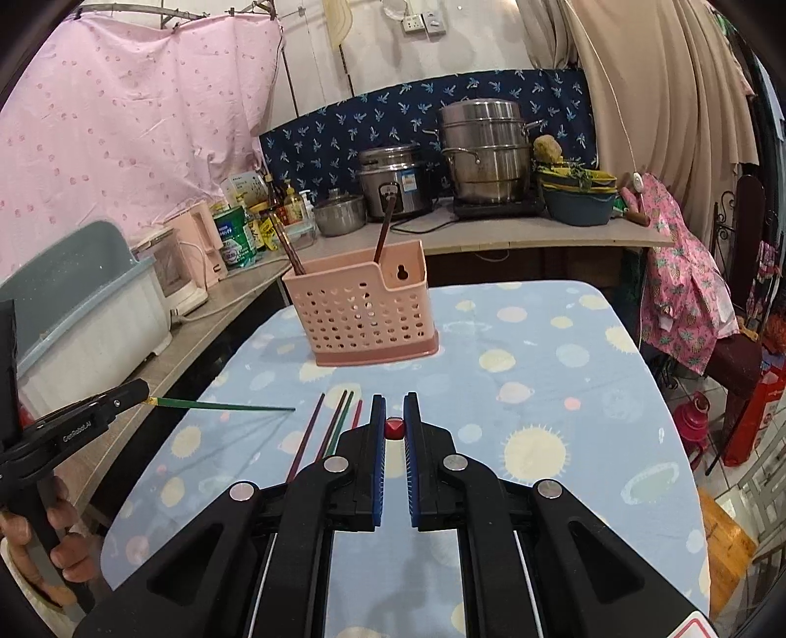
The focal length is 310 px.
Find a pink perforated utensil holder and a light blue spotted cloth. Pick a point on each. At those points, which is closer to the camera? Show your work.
Pink perforated utensil holder: at (361, 311), depth ~ 39.4 cm
Light blue spotted cloth: at (539, 382), depth ~ 32.9 cm
Comparison: 32.9 < 39.4
Closer to the camera: light blue spotted cloth
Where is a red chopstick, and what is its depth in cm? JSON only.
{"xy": [298, 457], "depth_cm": 31.0}
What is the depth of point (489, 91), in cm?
87.3
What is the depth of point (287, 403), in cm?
39.7
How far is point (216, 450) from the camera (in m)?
0.336
